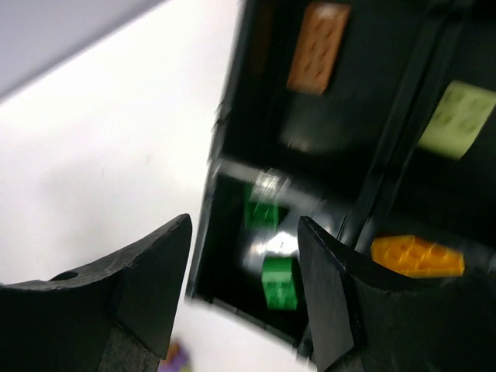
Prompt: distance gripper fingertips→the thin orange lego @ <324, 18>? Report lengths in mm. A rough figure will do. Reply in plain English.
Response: 182 millimeters.

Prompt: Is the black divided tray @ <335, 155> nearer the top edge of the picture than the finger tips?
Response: Yes.

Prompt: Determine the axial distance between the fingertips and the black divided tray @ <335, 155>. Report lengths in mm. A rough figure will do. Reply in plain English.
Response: Still 109 millimeters.

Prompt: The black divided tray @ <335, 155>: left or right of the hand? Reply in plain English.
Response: Looks like right.

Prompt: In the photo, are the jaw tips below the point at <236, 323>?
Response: No.

